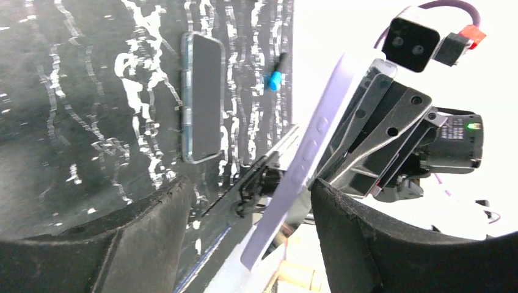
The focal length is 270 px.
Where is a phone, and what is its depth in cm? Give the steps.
Position in the image: (202, 48)
Edge pixels: (203, 35), (203, 161)
Size in the image = 161 - 35 = 126 px
Physical size ≈ 15.1 cm
Distance = focal length × physical size / size in the image = 270 × 15.1 / 126 = 32.4 cm
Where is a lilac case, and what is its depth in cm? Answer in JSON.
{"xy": [355, 62], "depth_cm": 11.5}
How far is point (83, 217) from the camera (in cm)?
20.6
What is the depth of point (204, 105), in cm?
32.6
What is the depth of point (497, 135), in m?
0.605
